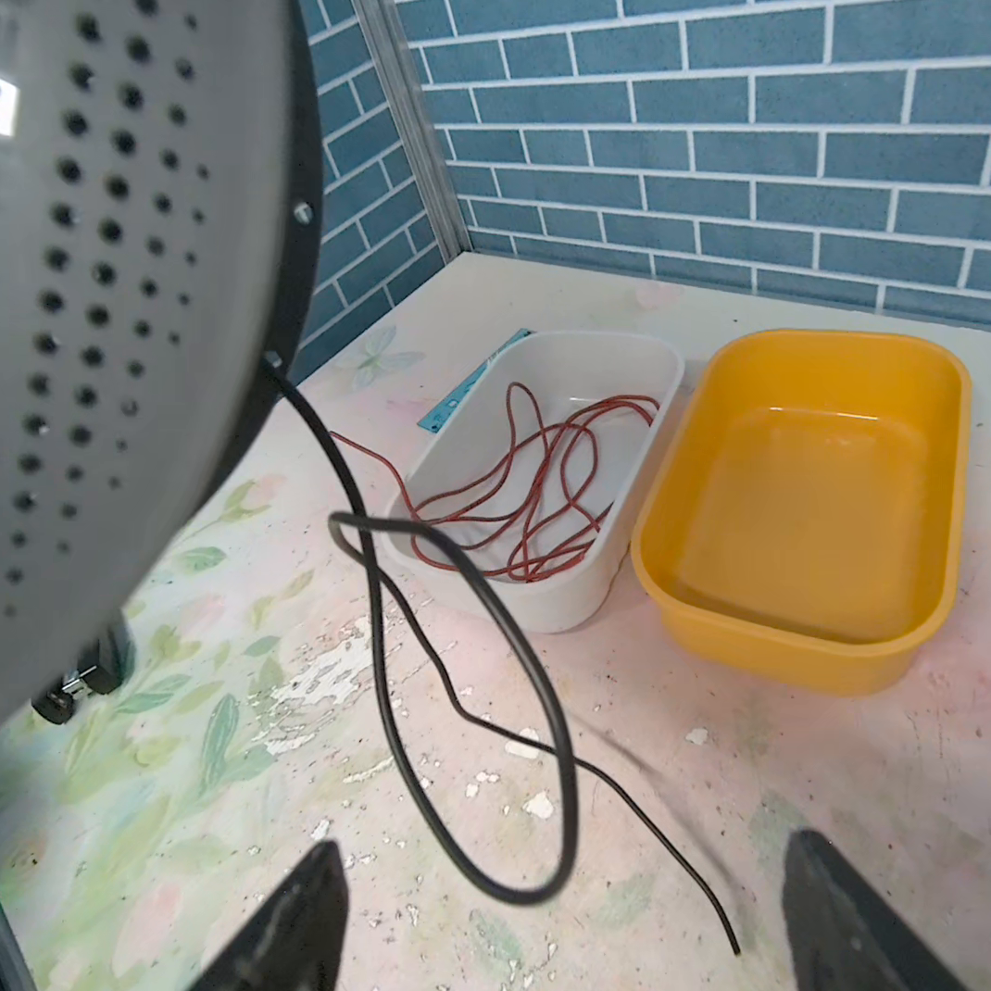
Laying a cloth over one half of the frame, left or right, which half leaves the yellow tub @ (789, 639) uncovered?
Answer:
Left.
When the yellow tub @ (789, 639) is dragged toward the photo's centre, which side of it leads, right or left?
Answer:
Left.
